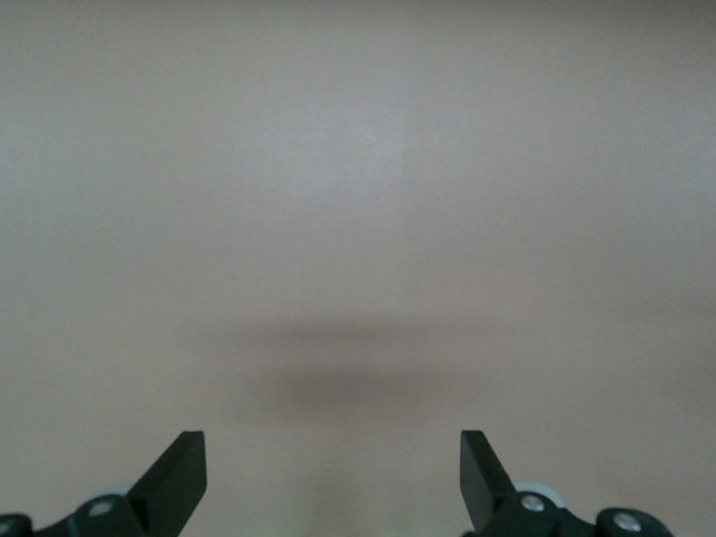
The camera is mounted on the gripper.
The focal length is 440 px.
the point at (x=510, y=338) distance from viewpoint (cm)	63
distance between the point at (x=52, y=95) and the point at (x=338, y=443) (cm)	64
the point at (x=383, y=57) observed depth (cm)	58
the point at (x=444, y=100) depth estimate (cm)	59
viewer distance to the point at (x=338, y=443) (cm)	65
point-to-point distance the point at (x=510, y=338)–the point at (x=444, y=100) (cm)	35
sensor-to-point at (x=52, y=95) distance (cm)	59
